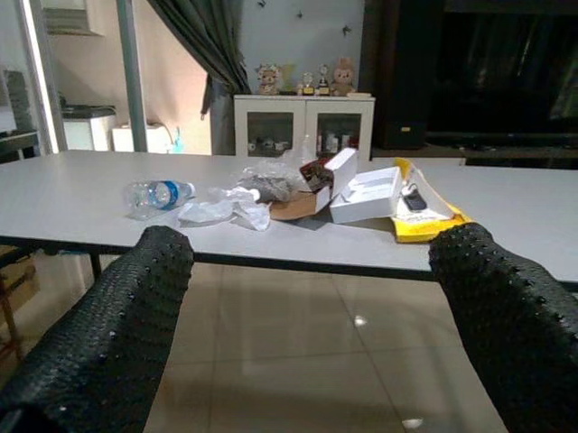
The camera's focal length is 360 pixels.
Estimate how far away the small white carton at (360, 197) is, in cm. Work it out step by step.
Actual size ~ 10.9 cm
Edge pixels: (331, 203), (400, 190)
Apparent size = sqrt((400 - 331)**2 + (203 - 190)**2) = 70 px
Depth = focal length * actual size / apparent size = 360 * 10.9 / 70 = 56.1 cm
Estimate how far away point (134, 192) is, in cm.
56.2
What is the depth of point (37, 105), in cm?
177.6
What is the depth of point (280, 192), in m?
0.56
